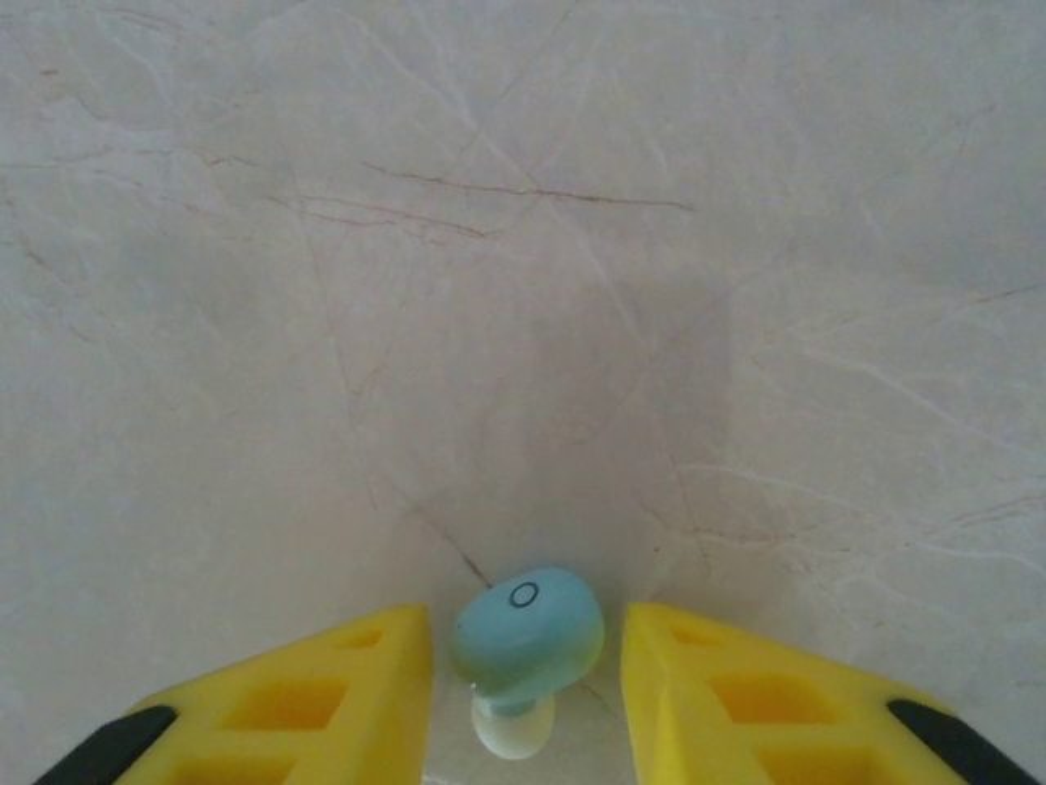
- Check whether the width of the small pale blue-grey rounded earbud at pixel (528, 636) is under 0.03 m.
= yes
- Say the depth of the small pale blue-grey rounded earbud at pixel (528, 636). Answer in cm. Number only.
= 8.4
